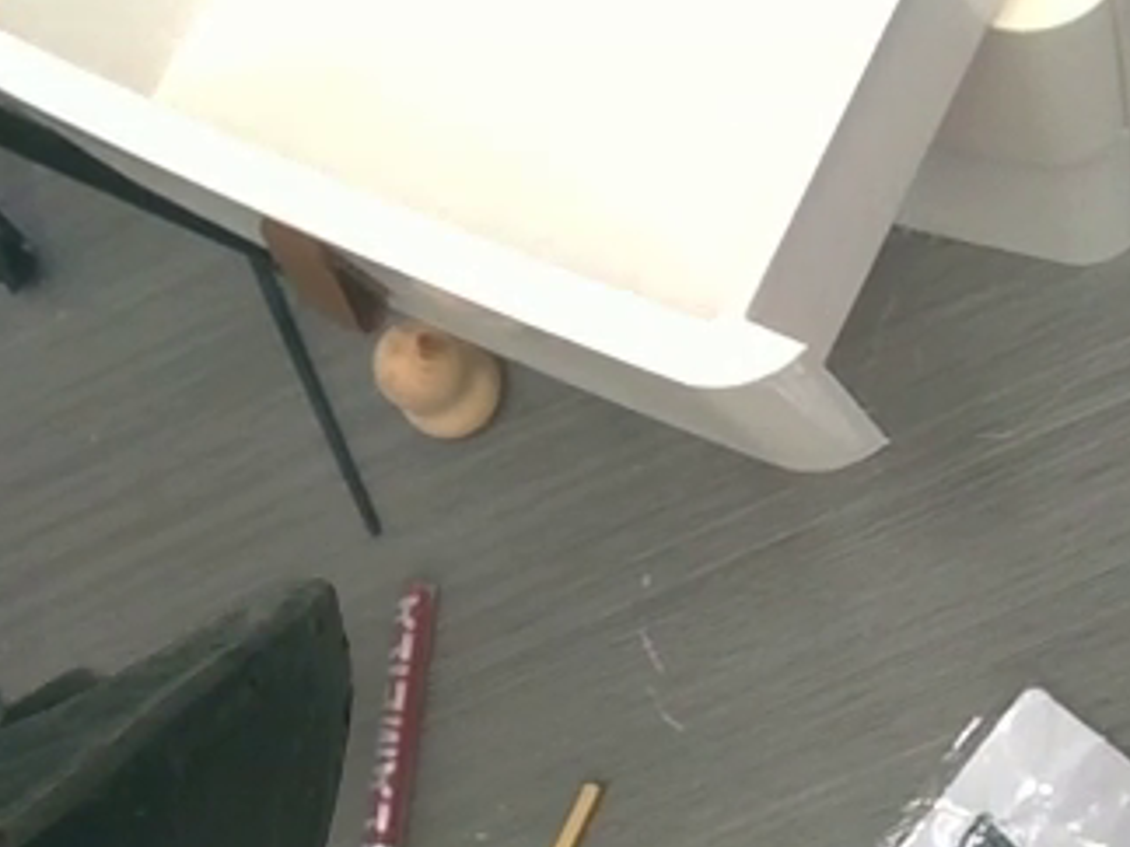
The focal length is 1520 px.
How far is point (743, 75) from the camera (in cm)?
38.8
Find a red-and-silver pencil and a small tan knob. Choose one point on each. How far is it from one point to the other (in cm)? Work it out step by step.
Red-and-silver pencil: pixel (404, 708), depth: about 53.0 cm
Small tan knob: pixel (435, 376), depth: about 52.8 cm
Offset across the image: about 11.7 cm
Depth offset = 53.0 - 52.8 = 0.2 cm
Total distance = sqrt(offset across the image^2 + depth offset^2) = sqrt(11.7^2 + 0.2^2) = 11.7 cm
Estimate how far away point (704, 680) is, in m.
0.513
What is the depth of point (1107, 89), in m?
0.420
